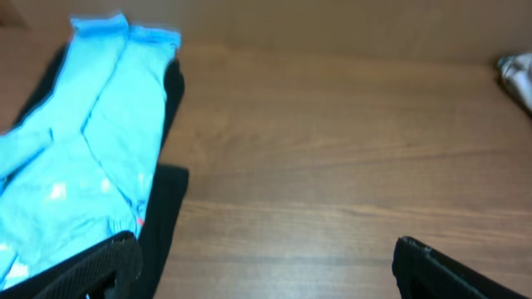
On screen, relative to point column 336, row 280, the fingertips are higher.
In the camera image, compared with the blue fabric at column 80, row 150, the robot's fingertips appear lower.
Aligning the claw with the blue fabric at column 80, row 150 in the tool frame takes 25.8cm to the left and 9.2cm down.
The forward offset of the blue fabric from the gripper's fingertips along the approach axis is 26.1cm.
